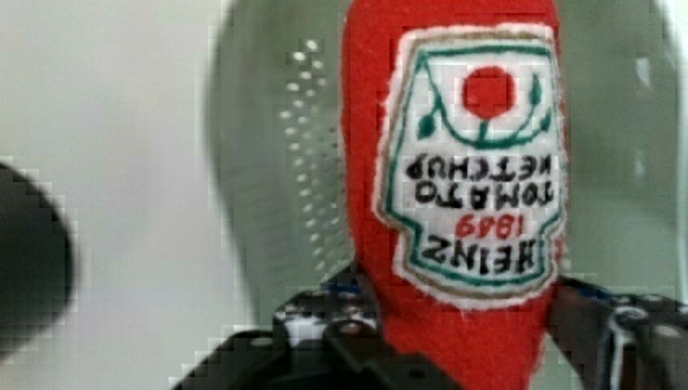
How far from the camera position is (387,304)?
147 millimetres
